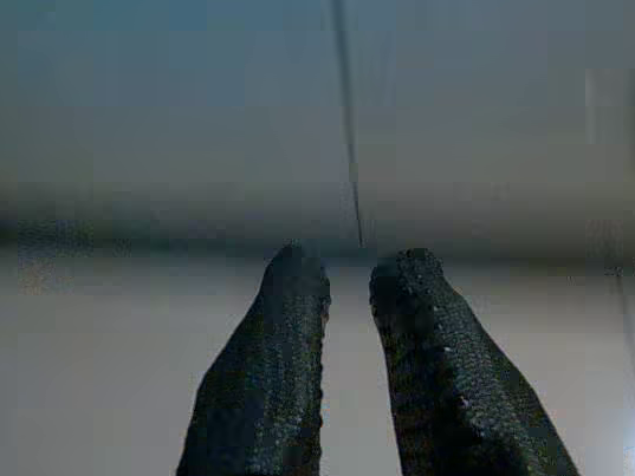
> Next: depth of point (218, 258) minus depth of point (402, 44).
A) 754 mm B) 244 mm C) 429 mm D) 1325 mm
C
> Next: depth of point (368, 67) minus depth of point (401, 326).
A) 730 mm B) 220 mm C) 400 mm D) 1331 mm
C
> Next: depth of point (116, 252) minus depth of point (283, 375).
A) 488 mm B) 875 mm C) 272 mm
B
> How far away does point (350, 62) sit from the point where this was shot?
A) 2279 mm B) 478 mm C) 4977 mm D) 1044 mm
B
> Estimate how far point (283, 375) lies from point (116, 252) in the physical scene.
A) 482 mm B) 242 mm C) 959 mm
C
